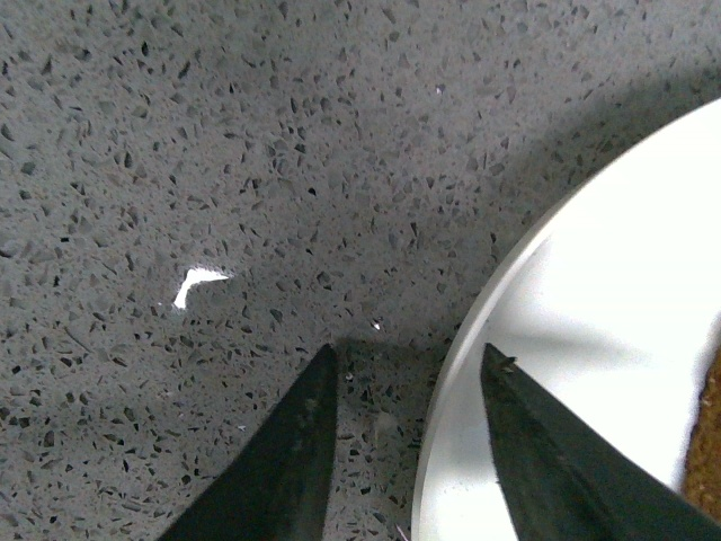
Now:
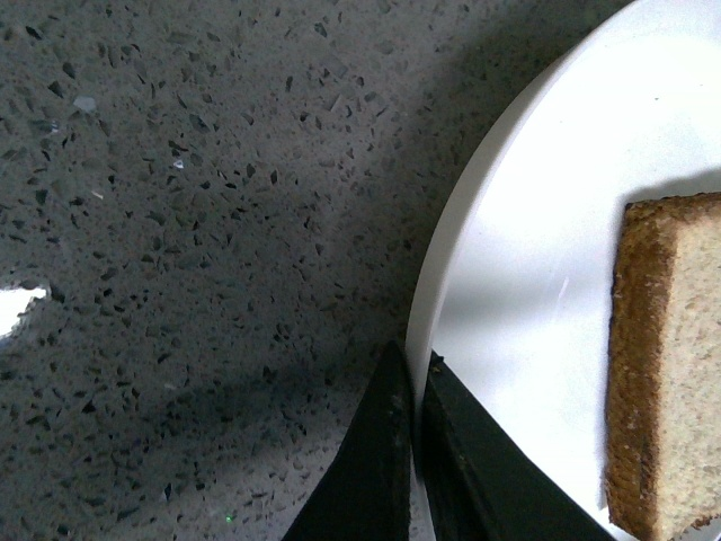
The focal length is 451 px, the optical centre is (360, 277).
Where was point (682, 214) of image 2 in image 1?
out of view
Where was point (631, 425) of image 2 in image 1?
out of view
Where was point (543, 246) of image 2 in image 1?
out of view
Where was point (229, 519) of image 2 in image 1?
out of view
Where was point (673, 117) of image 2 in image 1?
out of view
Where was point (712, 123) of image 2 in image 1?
out of view
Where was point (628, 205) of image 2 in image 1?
out of view
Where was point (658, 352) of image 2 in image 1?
out of view
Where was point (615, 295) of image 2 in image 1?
out of view
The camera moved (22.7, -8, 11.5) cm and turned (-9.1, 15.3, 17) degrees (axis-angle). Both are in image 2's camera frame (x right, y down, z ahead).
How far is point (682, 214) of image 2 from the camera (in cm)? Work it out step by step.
Match in image 1: out of view, so can't triangulate
Depth by eye ≈ 11.4 cm
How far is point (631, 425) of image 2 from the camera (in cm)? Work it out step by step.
Match in image 1: out of view, so can't triangulate
Depth by eye ≈ 12.9 cm
